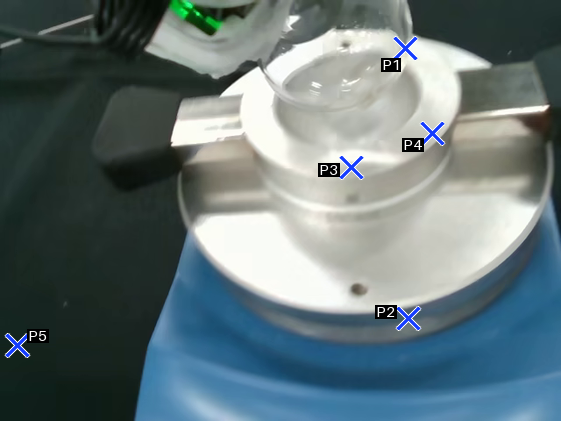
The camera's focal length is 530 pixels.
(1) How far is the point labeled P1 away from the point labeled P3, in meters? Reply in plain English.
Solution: The Euclidean distance from the point labeled P1 to the point labeled P3 measures 0.043 m.
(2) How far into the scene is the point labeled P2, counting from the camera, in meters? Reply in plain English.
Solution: The estimated depth of the point labeled P2 from the camera is 0.181 m.
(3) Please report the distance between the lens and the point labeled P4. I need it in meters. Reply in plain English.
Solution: Along the camera's viewing axis, the point labeled P4 is 0.175 m out.
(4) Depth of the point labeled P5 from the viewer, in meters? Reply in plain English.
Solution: From the lens, the point labeled P5 is about 0.292 m away.
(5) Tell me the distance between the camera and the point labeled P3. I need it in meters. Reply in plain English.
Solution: Along the camera's viewing axis, the point labeled P3 is 0.173 m out.
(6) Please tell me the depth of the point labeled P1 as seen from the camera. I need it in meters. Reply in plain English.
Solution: The camera is separated from the point labeled P1 by 0.176 m.
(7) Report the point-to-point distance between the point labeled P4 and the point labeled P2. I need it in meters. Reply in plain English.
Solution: The segment joining the point labeled P4 and the point labeled P2 has a length of 0.062 m.
